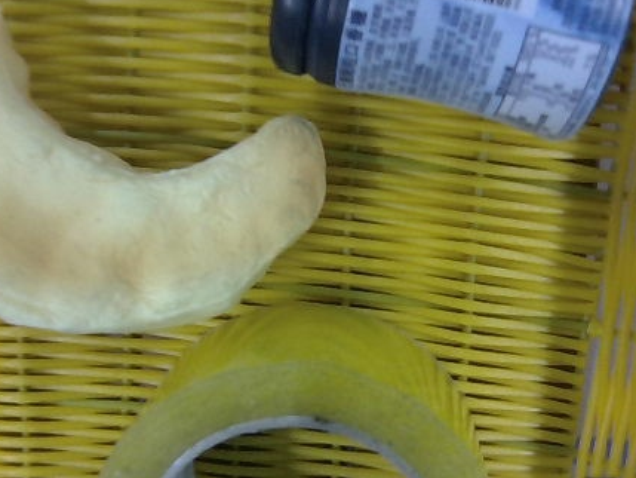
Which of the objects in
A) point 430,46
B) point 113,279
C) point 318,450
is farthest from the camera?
point 318,450

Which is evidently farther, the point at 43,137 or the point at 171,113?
the point at 171,113

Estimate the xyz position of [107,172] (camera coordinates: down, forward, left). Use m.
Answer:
(-0.017, 0.179, 0.054)

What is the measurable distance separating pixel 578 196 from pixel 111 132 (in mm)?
140

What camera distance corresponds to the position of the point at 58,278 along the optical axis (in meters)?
0.174

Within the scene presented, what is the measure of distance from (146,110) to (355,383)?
0.101m

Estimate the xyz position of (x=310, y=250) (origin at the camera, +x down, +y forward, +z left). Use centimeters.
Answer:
(0.3, 21.3, 0.2)

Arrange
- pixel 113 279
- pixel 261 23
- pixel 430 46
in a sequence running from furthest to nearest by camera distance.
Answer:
pixel 261 23
pixel 113 279
pixel 430 46

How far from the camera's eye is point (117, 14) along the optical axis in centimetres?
19.9

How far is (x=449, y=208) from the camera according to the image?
206mm

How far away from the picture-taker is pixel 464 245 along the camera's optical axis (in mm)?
207

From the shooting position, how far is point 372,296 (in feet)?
0.697

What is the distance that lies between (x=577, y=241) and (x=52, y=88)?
0.530 ft

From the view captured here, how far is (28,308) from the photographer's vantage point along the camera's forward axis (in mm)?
172

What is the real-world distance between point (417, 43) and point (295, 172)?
47 millimetres

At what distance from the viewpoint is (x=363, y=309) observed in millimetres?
213

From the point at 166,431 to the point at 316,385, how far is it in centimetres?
4.0

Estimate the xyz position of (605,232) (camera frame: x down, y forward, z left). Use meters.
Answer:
(-0.002, 0.207, -0.087)

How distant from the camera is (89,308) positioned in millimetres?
175

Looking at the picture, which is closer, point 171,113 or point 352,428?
point 352,428

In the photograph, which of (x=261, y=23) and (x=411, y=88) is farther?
(x=261, y=23)

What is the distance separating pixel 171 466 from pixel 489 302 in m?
0.106

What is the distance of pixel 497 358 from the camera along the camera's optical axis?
0.702 ft
